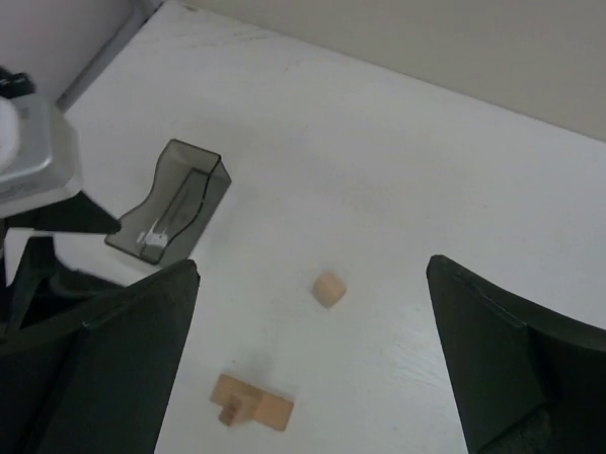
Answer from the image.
Measured at the fingertips, my distance to the light-tan wood block @ (271, 408) is 34.9 centimetres.
From the hand's current position, the small block @ (329, 289) is to the right.
